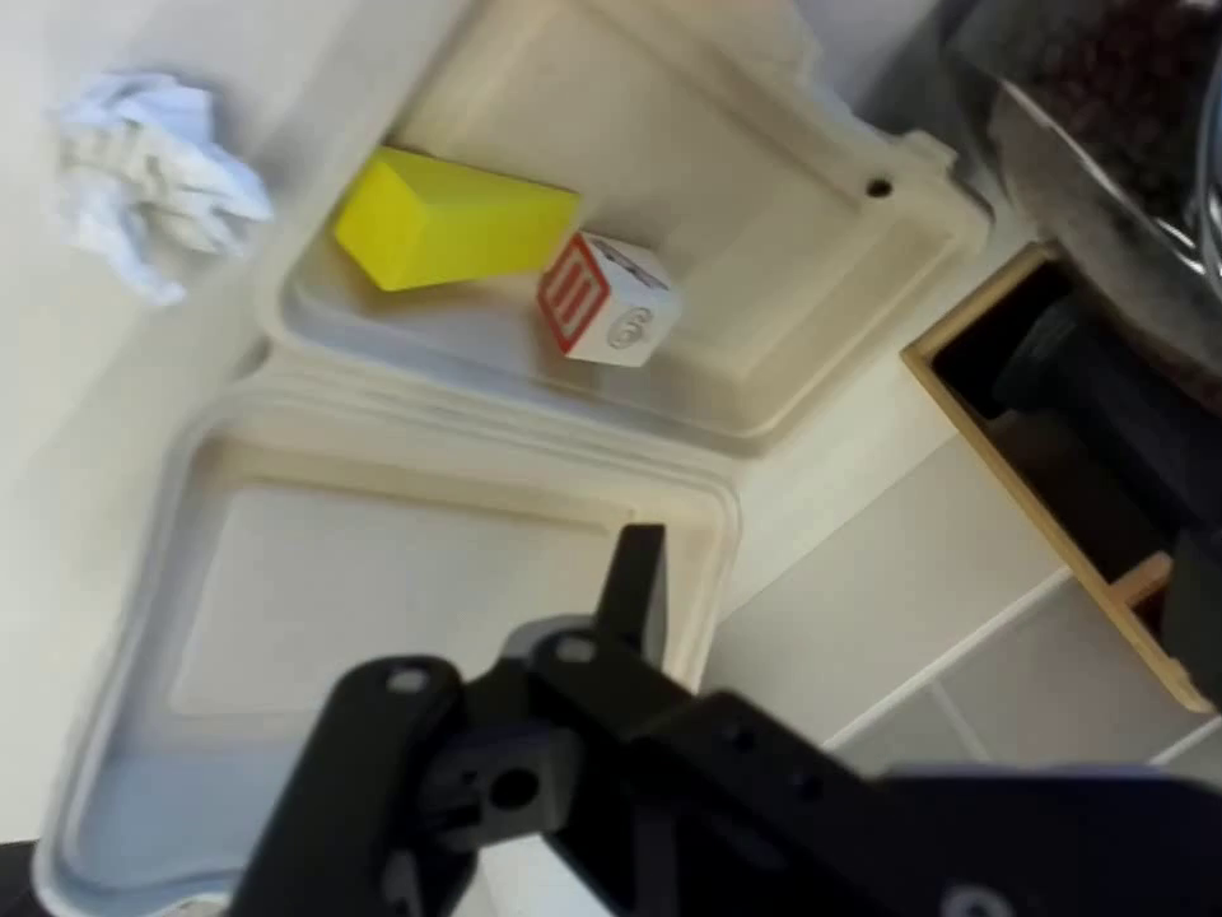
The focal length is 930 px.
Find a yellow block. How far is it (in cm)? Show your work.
Position in the image: (441, 224)
Endpoints: (440, 283), (468, 167)
Apparent span = √((468 - 440)² + (283 - 167)²) = 119 px
Actual span ≈ 3.2 cm
Depth = focal length × actual span / apparent span = 930 × 3.2 / 119 = 25.0 cm
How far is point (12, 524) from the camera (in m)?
0.28
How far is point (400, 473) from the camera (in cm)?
32.5
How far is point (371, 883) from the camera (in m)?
0.08
